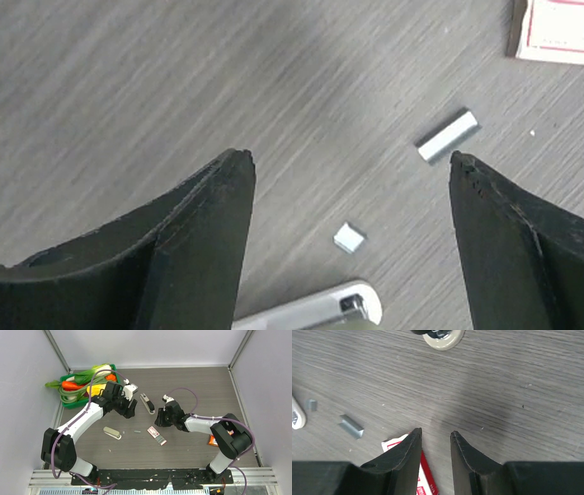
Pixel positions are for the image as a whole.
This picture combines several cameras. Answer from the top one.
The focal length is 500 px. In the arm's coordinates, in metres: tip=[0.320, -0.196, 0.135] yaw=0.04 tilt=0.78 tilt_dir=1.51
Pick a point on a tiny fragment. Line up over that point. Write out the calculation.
Tiny fragment: pixel (351, 236)
Spot straight below the gripper: (328, 110)
Offset right in the picture ≈ 0.012 m
Offset up in the picture ≈ -0.072 m
Picture right, in the arm's axes = (cos(yaw), sin(yaw)) = (cos(0.04), sin(0.04)) = (0.999, 0.040)
Picture up, in the arm's axes = (-sin(yaw), cos(yaw)) = (-0.040, 0.999)
Move = offset right × picture right + offset up × picture up = 0.012 × (0.999, 0.040) + (-0.072) × (-0.040, 0.999) = (0.015, -0.071) m
New position = tip + move = (0.320, -0.196) + (0.015, -0.071) = (0.335, -0.267) m
Length of the move = √(0.015² + (-0.071)²) = 0.073 m
Already lined up (within 0.02 m)? 0.073 ≥ 0.02, so no
